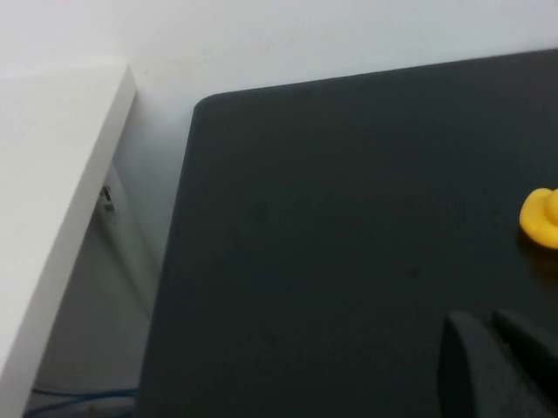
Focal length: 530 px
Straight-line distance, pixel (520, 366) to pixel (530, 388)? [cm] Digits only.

0.6

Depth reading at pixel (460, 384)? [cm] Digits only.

9.0

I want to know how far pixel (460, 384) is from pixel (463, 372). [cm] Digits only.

0.3

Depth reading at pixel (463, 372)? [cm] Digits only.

9.2

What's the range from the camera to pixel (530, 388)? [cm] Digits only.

8.7

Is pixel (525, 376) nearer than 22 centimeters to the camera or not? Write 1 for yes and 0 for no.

1

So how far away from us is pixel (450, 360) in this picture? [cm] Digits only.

10.3

